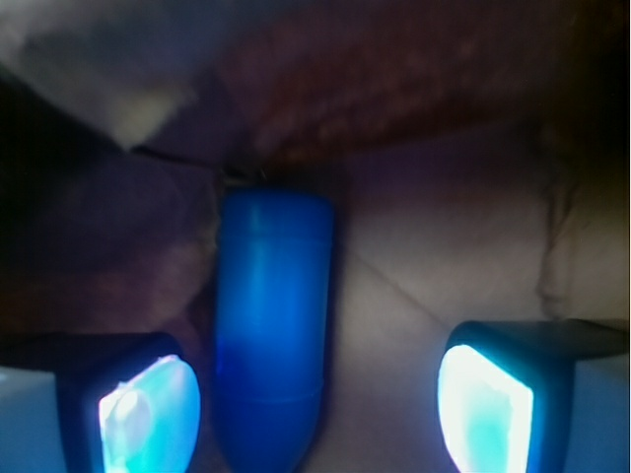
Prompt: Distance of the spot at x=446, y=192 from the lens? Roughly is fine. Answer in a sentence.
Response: The z-distance from the camera to the spot at x=446, y=192 is 9cm.

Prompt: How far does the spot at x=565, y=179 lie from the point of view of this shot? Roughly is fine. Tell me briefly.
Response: The spot at x=565, y=179 sits 8cm from the camera.

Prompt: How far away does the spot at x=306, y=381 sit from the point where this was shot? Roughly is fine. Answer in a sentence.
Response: The z-distance from the camera to the spot at x=306, y=381 is 9cm.

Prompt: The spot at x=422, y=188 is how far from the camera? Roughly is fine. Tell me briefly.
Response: The spot at x=422, y=188 appears at a camera distance of 9cm.

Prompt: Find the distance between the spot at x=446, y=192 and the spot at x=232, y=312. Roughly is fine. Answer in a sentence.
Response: distance from the spot at x=446, y=192 to the spot at x=232, y=312 is roughly 7cm

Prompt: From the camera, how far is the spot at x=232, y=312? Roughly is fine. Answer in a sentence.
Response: The spot at x=232, y=312 has a depth from the camera of 9cm.

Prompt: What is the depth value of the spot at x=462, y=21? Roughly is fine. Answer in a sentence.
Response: As far as I can tell, the spot at x=462, y=21 is 8cm from the camera.

